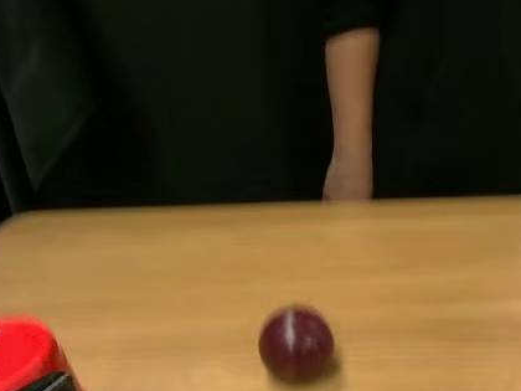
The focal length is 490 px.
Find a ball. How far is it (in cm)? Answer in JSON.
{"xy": [297, 341], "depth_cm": 32.3}
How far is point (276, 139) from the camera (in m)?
0.680
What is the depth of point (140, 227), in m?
0.585
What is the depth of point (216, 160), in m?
0.688
